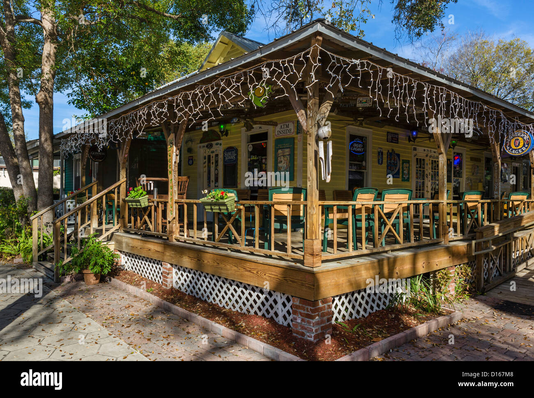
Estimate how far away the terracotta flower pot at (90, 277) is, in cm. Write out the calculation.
Endpoints: (83, 275), (100, 275)
True size ≈ 34.0 cm
Size in the image = 100 - 83 = 17 px
Focal length ≈ 350 px
Depth = focal length × true size / size in the image = 350 × 34.0 / 17 = 700.0 cm
